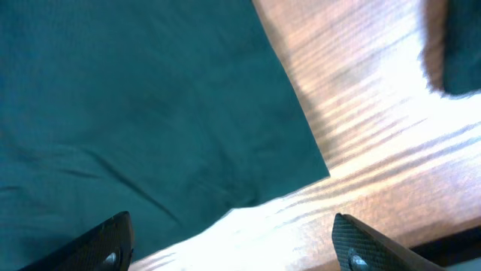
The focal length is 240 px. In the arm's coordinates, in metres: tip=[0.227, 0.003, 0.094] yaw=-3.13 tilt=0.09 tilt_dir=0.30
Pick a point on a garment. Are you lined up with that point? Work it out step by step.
Garment: at (154, 128)
Going straight down, the gripper lands at: (250, 118)
Error right in the image ≈ -0.081 m
Error up in the image ≈ -0.013 m
Image right, in the arm's axes = (cos(yaw), sin(yaw)) = (cos(-3.13), sin(-3.13)) = (-1.000, -0.012)
Image up, in the arm's axes = (-sin(yaw), cos(yaw)) = (0.012, -1.000)
Move = error right × image right + error up × image up = -0.081 × (-1.000, -0.012) + (-0.013) × (0.012, -1.000) = (0.081, 0.014) m
Target = tip + move = (0.227, 0.003) + (0.081, 0.014) = (0.308, 0.017) m
Distance to move = √(0.081² + 0.014²) = 0.082 m
Lined up (within 0.02 m)? 0.082 ≥ 0.02, so no
